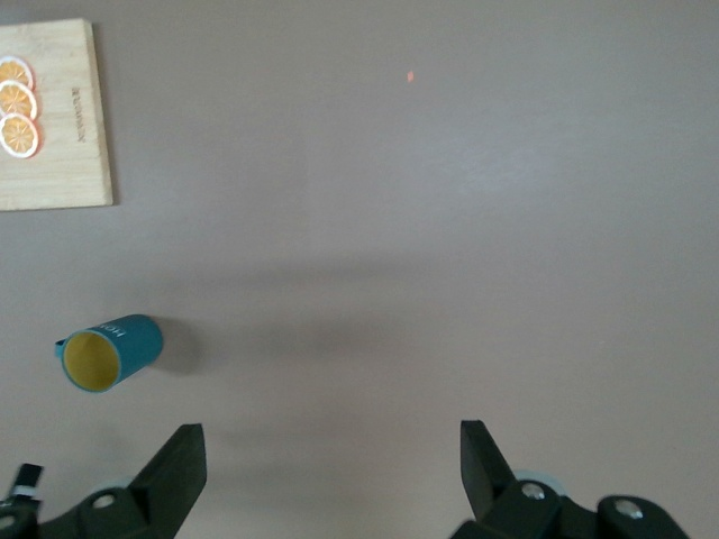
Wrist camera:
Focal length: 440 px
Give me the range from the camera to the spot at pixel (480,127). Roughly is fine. 53 cm.
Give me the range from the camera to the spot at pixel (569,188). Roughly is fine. 53 cm.
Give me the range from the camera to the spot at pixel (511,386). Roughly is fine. 57 cm.
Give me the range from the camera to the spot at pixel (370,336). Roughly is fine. 59 cm.
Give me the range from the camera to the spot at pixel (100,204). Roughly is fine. 58 cm.
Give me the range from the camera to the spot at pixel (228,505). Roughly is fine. 65 cm.
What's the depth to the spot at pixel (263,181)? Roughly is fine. 57 cm.
